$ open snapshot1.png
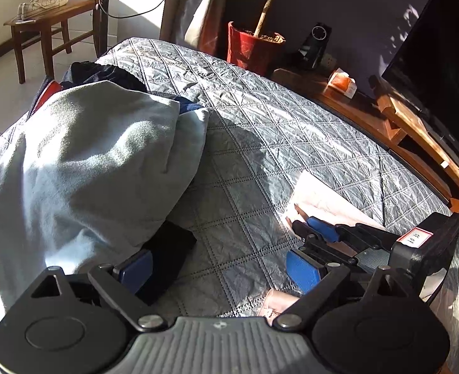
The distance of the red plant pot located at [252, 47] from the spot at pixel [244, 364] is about 96.5 cm.
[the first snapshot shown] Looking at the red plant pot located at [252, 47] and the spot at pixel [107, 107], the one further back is the red plant pot located at [252, 47].
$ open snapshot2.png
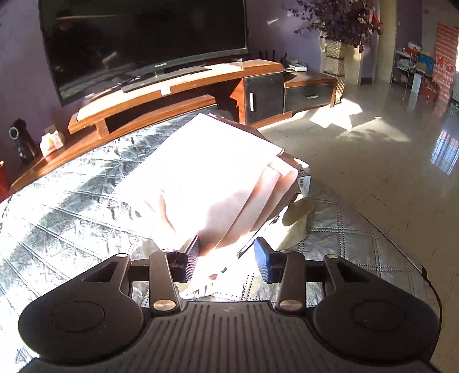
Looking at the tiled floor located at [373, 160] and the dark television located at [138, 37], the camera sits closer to the dark television.
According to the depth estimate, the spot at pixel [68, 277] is 19.3 cm from the camera.
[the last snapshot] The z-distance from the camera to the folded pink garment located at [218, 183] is 14.1 cm.
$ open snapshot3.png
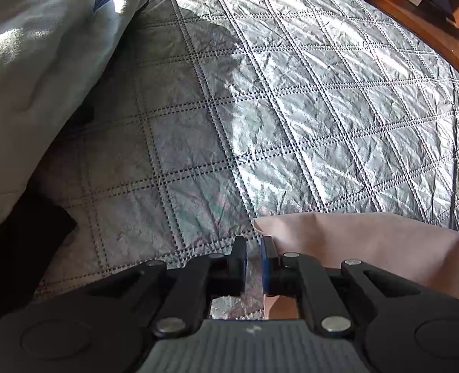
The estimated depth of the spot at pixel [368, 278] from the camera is 8.0 cm.
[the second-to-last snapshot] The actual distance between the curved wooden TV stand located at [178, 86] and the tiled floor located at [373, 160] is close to 106.8 cm.
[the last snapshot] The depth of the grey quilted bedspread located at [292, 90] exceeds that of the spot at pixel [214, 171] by 3.3 cm.
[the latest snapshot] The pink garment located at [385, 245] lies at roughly 17.0 cm from the camera.
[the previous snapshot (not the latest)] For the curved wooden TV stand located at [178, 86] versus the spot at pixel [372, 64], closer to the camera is the curved wooden TV stand located at [178, 86].
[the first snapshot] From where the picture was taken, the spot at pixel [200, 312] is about 20.5 cm away.
